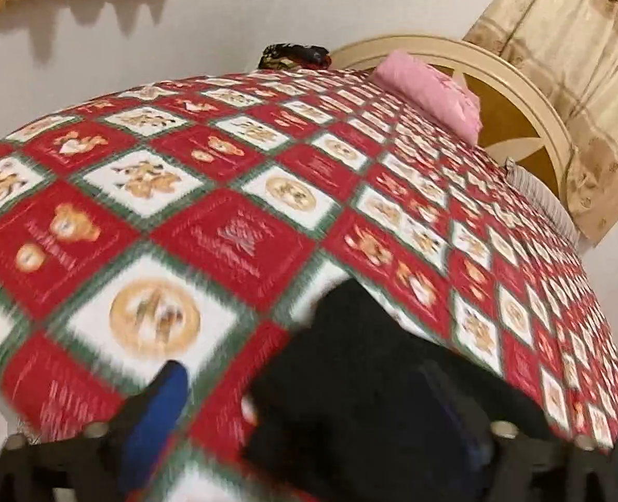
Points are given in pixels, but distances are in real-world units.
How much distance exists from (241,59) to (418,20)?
110.6cm

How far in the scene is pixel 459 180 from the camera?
0.768 metres

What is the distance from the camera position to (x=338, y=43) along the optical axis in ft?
5.313

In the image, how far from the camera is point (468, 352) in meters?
0.279

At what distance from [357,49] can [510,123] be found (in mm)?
978

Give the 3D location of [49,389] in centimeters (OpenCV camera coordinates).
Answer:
(-13.3, 6.7, 11.0)

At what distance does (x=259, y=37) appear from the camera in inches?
67.17

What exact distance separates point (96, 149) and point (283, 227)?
19.4 cm

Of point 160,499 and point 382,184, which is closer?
point 160,499

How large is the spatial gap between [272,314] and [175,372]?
0.111 meters

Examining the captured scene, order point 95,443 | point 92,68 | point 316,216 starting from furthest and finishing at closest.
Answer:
1. point 92,68
2. point 316,216
3. point 95,443

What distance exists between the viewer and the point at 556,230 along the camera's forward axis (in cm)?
130.4

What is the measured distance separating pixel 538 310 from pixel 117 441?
0.601m

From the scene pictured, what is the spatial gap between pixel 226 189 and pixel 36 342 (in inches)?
7.93

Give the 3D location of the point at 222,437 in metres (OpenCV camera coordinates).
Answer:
(-0.044, 0.095, 0.139)

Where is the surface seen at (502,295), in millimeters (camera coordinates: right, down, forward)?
(286, 59, 402)

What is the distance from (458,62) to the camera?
1.417 meters

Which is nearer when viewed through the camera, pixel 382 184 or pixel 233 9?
pixel 382 184

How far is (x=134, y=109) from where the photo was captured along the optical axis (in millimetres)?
325

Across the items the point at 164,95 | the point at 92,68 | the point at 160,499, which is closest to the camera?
the point at 160,499

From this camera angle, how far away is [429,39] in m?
1.412

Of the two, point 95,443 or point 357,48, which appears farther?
point 357,48

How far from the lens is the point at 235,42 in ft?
5.106
